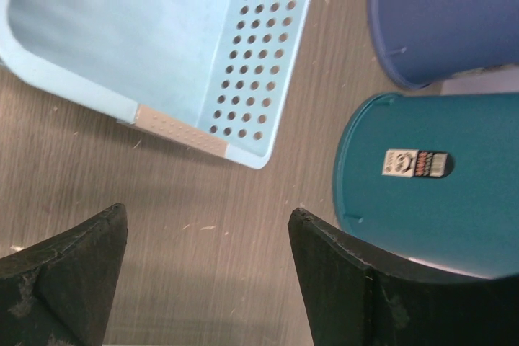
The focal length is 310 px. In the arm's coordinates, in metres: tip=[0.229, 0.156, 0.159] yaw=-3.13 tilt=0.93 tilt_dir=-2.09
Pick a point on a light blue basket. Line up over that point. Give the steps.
Light blue basket: pixel (177, 65)
Spot straight below the gripper: (113, 182)
Gap right in the image: about 0.057 m
Gap up in the image: about 0.104 m
Image right, in the arm's axes = (cos(yaw), sin(yaw)) = (cos(-3.13), sin(-3.13)) = (-1.000, -0.012)
Image up, in the arm's axes = (-sin(yaw), cos(yaw)) = (0.012, -1.000)
Move = gap right * image right + gap up * image up = 0.057 * (-1.000, -0.012) + 0.104 * (0.012, -1.000) = (-0.056, -0.105) m
New position = tip + move = (0.229, 0.156) + (-0.056, -0.105) = (0.173, 0.051) m
Distance to move = sqrt((-0.056)^2 + (-0.105)^2) = 0.119 m
Lined up before moving (within 0.02 m)? 0.119 >= 0.02, so no
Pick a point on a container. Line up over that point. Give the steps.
Container: pixel (427, 183)
Spot straight below the gripper: (113, 182)
Gap right in the image: about 0.292 m
Gap up in the image: about -0.009 m
Image right, in the arm's axes = (cos(yaw), sin(yaw)) = (cos(-3.13), sin(-3.13)) = (-1.000, -0.012)
Image up, in the arm's axes = (-sin(yaw), cos(yaw)) = (0.012, -1.000)
Move = gap right * image right + gap up * image up = 0.292 * (-1.000, -0.012) + (-0.009) * (0.012, -1.000) = (-0.292, 0.005) m
New position = tip + move = (0.229, 0.156) + (-0.292, 0.005) = (-0.063, 0.161) m
Distance to move = sqrt((-0.292)^2 + 0.005^2) = 0.292 m
Lined up before moving (within 0.02 m)? 0.292 >= 0.02, so no
